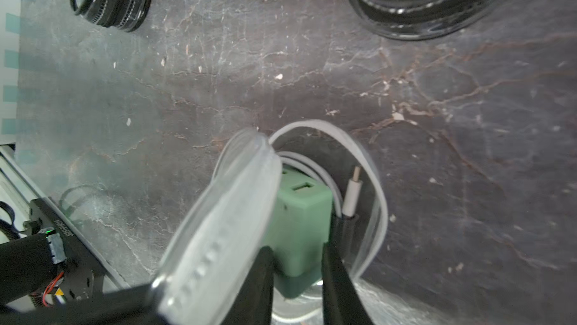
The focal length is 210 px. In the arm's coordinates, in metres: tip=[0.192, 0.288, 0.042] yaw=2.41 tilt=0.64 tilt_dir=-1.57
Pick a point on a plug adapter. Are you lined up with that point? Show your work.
Plug adapter: pixel (300, 217)
Spot straight below the gripper: (296, 263)
Error right in the image ~ 0.005 m
Error up in the image ~ 0.021 m
Image right, in the arm's axes = (cos(yaw), sin(yaw)) = (cos(2.41), sin(2.41)) = (-0.744, 0.668)
Image up, in the arm's axes = (-sin(yaw), cos(yaw)) = (-0.668, -0.744)
Move = error right * image right + error up * image up = 0.005 * (-0.744, 0.668) + 0.021 * (-0.668, -0.744) = (-0.018, -0.012) m
Goal = tip + move = (0.192, 0.288) + (-0.018, -0.012) = (0.174, 0.276) m
Length of the move = sqrt((-0.018)**2 + (-0.012)**2) = 0.022 m
Lined up (within 0.02 m)? 0.022 >= 0.02, so no
